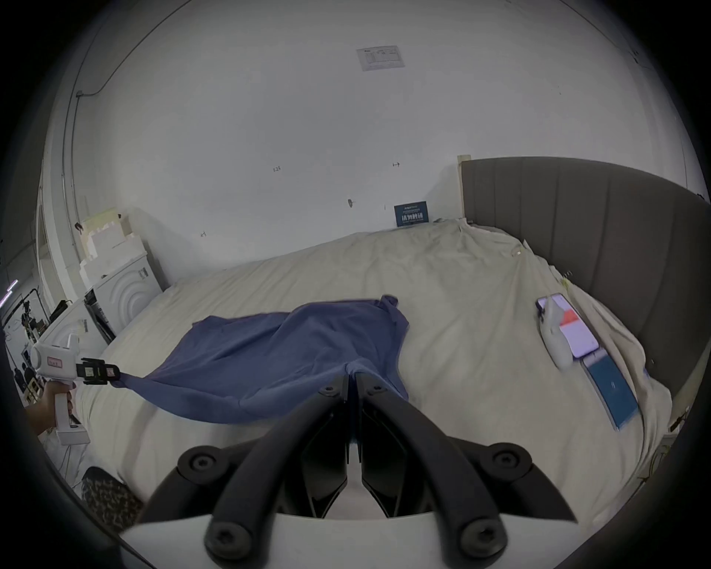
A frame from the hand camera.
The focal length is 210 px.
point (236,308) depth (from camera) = 62.3 cm
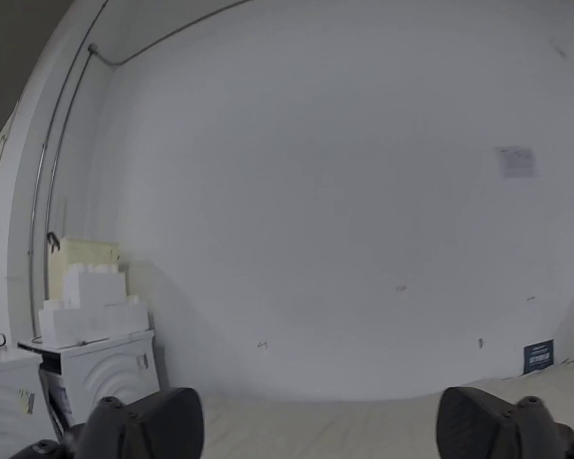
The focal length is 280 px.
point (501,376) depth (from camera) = 83.7 cm
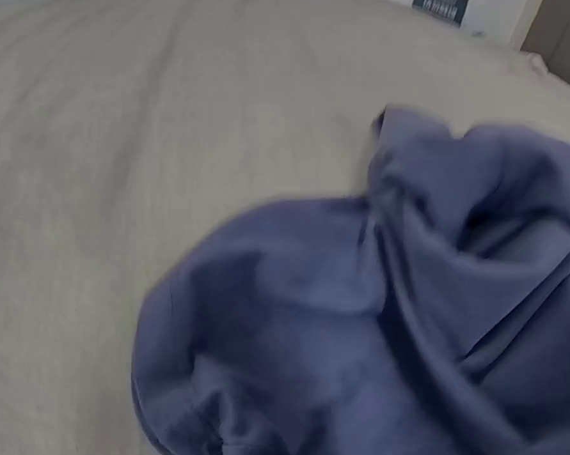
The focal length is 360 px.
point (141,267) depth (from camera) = 15.9 cm
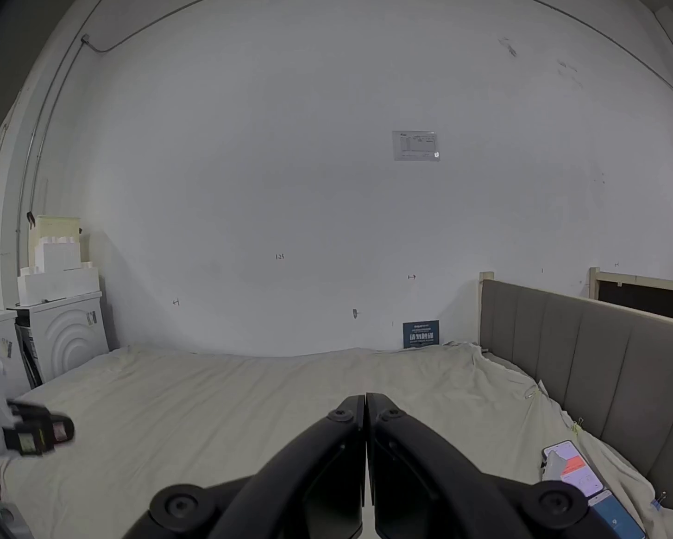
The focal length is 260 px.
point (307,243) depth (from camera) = 122.3 cm
